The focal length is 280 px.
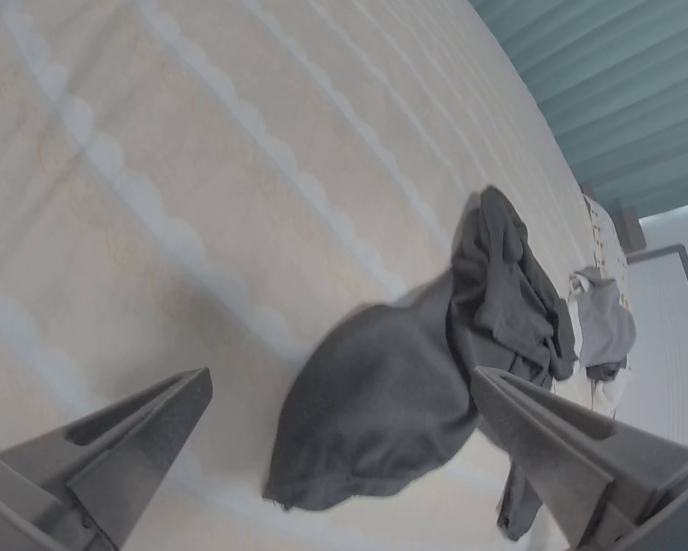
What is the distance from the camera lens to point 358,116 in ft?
0.65

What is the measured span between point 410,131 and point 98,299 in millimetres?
259

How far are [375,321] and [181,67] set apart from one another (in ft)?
0.61

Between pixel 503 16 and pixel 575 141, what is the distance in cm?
74.3

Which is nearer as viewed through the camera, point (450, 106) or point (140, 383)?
point (140, 383)

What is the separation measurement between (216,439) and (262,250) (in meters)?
0.09

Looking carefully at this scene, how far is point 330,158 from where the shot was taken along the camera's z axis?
0.18 m

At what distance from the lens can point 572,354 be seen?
36.2cm

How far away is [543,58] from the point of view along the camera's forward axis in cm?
92.5

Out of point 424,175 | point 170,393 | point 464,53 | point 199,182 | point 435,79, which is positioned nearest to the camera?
point 170,393

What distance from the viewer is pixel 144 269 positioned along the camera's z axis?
4.16 inches

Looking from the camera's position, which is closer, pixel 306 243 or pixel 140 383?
pixel 140 383

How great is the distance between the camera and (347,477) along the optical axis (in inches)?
5.65

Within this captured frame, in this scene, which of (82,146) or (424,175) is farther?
(424,175)

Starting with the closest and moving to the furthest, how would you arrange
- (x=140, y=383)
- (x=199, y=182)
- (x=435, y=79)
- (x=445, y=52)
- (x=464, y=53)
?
(x=140, y=383), (x=199, y=182), (x=435, y=79), (x=445, y=52), (x=464, y=53)

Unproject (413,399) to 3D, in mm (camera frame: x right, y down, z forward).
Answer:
(45, 82, 180)

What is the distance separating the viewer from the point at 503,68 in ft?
2.06

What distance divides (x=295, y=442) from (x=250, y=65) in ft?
0.71

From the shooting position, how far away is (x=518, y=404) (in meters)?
0.07

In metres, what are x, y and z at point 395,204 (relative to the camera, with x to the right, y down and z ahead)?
(0.039, -0.053, 0.207)

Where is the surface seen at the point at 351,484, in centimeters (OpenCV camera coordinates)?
(0.4, 11.9, 14.4)

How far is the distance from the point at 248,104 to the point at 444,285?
0.19m

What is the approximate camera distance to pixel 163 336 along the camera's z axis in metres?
0.11
